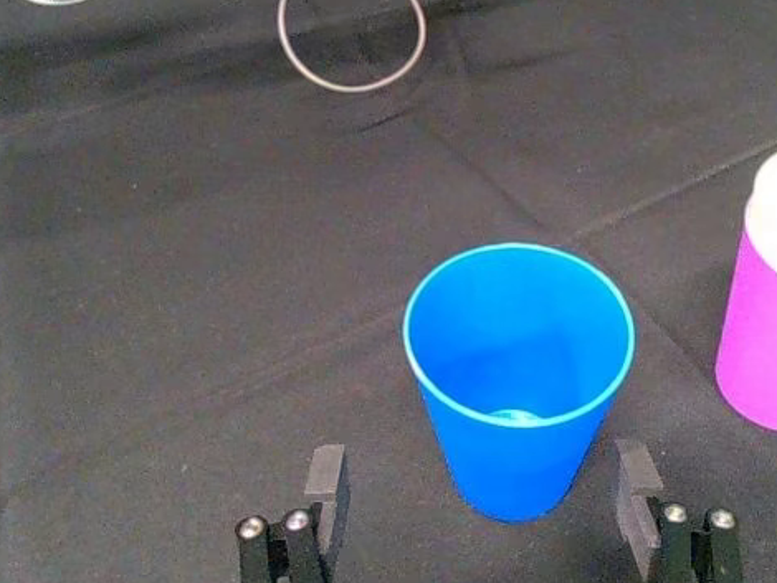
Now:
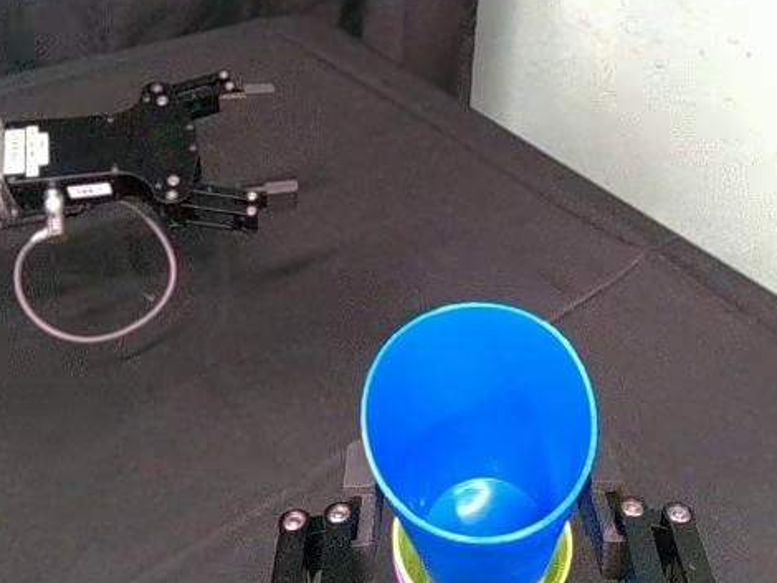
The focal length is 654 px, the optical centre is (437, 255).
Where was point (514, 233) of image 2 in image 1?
[773, 40]
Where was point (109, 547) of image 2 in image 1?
[372, 276]
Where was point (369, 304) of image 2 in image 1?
[615, 95]
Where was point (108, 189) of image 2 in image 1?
out of view
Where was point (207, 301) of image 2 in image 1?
[442, 86]
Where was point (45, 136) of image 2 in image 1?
out of view
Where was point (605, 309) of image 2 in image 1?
out of view
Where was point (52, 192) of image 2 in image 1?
out of view
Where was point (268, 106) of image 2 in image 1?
out of view
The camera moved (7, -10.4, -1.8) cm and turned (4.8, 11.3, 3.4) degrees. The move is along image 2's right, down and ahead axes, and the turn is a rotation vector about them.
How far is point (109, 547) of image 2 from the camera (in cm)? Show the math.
Same point in image 1: (372, 276)
Lens distortion: small
With the camera's turn undone = (372, 276) rotated by (-4.8, -11.3, -3.4) degrees = (240, 341)
Shift in y = 341 - 547 = -206 px
Pixels from centre = 341 - 255 = 86 px
Depth = (focal length · move down - pixels from centre · move ahead) / shift = (654 · (-10.4) - 86 · (-1.8)) / (-206) = (-6801.6 - (-154.8)) / (-206) = -6646.8 / (-206) = 32.3 cm
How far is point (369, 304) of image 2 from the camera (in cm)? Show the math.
Same point in image 1: (615, 95)
Lens distortion: small
With the camera's turn undone = (615, 95) rotated by (-4.8, -11.3, -3.4) degrees = (472, 150)
Shift in y = 150 - 304 = -154 px
Pixels from centre = 150 - 255 = -105 px
Depth = (focal length · move down - pixels from centre · move ahead) / shift = (654 · (-10.4) - (-105) · (-1.8)) / (-154) = (-6801.6 - 189) / (-154) = -6990.6 / (-154) = 45.4 cm
